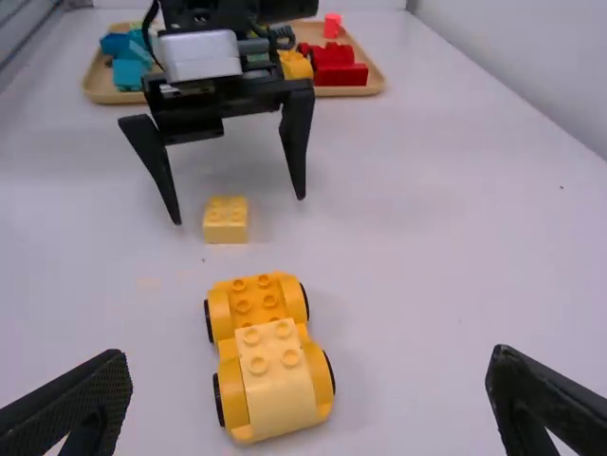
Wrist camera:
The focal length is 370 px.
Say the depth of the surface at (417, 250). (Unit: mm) 295 millimetres from the camera.
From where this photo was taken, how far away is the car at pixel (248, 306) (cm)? It's 22.1 centimetres away.
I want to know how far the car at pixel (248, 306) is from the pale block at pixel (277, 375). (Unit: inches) Approximately 2.1 inches.
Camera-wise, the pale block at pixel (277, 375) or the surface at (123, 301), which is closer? the pale block at pixel (277, 375)
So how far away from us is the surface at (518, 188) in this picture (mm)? Maybe 363 millimetres.
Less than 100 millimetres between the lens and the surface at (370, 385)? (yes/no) no
